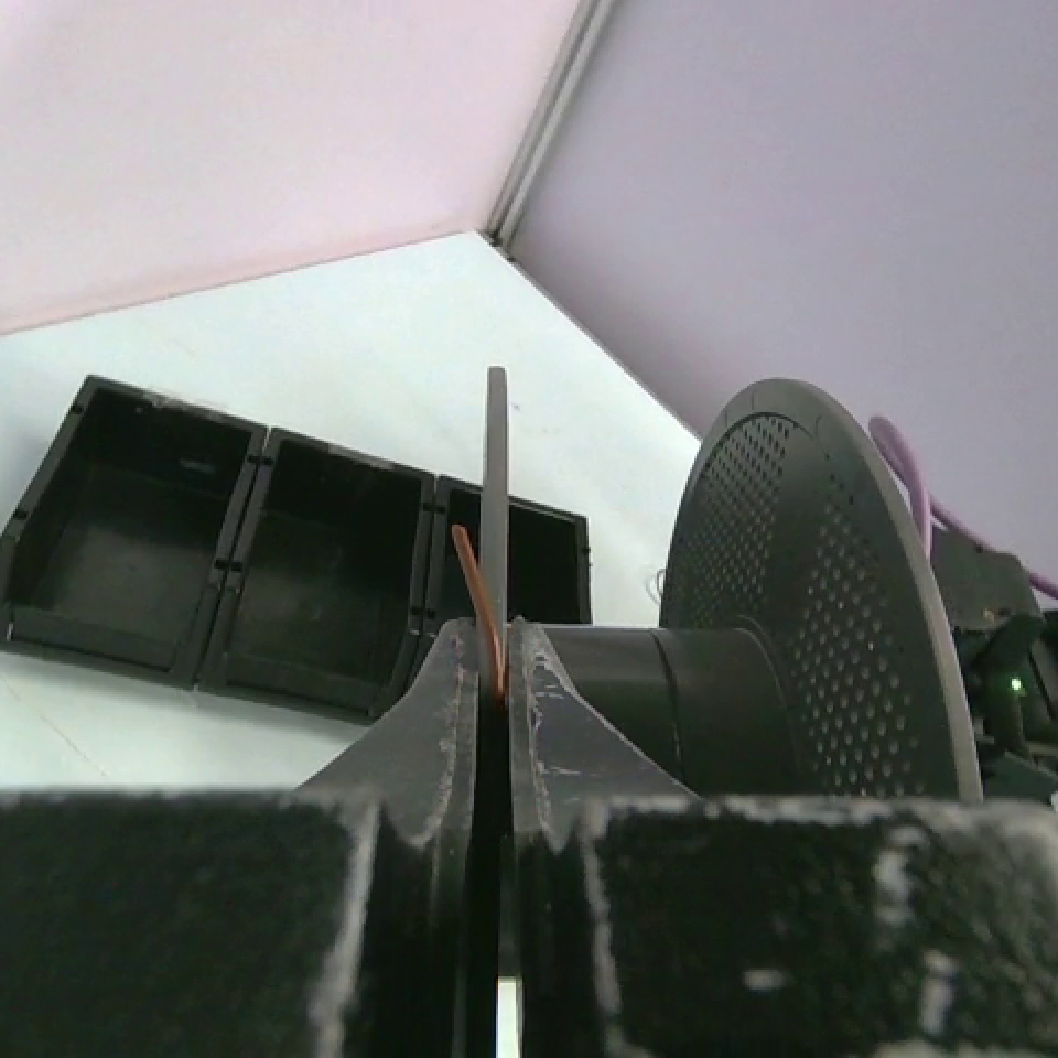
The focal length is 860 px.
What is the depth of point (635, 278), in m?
0.97
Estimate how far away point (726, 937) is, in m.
0.03
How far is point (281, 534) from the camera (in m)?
0.64
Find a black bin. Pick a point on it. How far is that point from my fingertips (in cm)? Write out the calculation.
Where the fingertips would meet: pixel (497, 638), depth ≈ 14.9 cm
Black bin: pixel (120, 534), depth ≈ 58.7 cm
Forward = object depth − fingertip depth = 58.7 − 14.9 = 43.8 cm
Right of the fingertips ≈ -26.4 cm
Down from the fingertips ≈ -1.8 cm
Straight-line distance = √(forward² + right² + down²) = √(43.8² + (-26.4)² + (-1.8)²) = 51.2 cm
